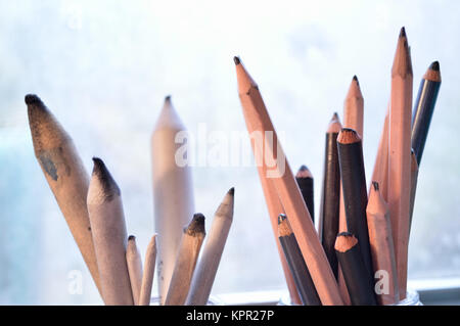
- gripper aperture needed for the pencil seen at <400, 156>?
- 0.7 cm
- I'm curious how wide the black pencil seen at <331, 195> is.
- 0.7 cm
